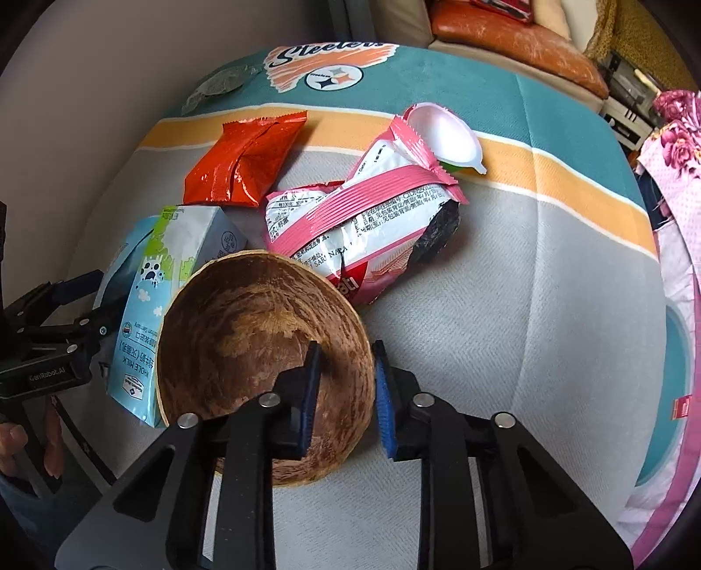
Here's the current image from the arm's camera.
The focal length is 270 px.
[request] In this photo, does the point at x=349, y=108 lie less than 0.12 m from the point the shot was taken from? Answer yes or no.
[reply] no
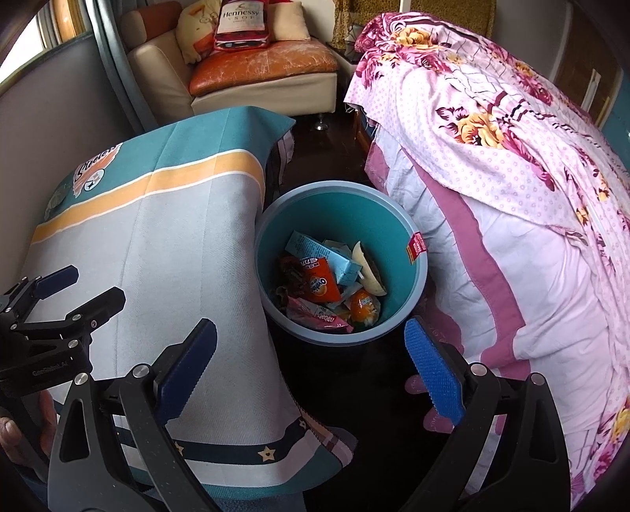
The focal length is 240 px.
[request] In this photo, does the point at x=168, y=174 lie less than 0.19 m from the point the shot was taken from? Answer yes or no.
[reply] no
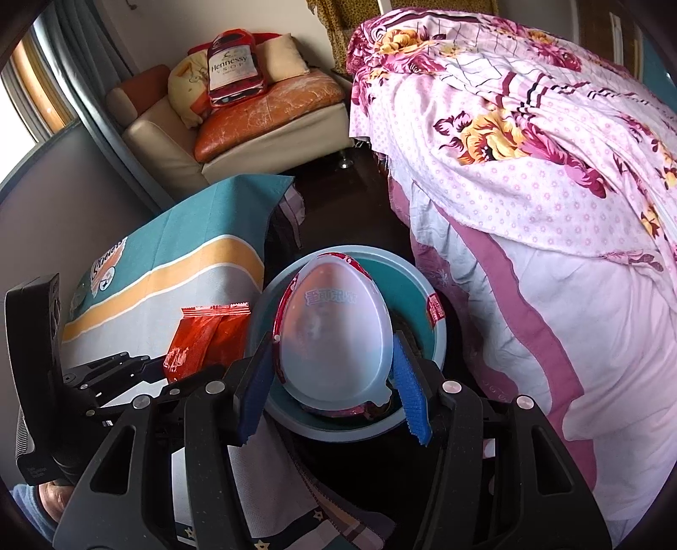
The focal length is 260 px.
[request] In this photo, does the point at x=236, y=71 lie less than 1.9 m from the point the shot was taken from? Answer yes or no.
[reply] yes
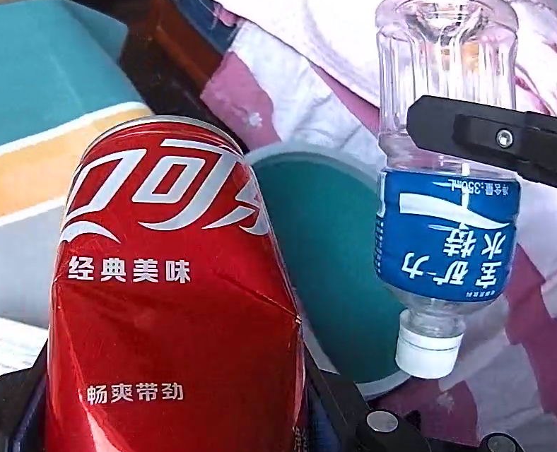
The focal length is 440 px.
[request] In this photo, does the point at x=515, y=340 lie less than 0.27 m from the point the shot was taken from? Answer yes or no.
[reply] no
